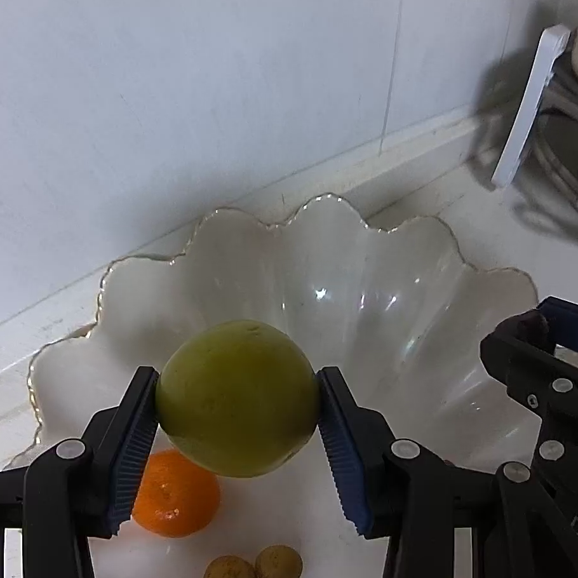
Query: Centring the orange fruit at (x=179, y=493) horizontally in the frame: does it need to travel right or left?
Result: right
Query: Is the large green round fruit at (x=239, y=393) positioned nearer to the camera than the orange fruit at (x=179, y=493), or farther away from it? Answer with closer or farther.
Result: closer
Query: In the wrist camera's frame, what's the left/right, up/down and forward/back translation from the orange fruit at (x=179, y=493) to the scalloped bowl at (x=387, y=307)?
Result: right by 115 mm; up by 80 mm; forward by 63 mm
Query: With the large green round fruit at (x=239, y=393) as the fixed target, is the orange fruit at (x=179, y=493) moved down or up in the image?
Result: up
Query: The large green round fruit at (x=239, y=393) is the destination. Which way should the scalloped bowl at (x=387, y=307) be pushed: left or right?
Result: left
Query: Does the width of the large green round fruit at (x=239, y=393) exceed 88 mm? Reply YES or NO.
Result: NO
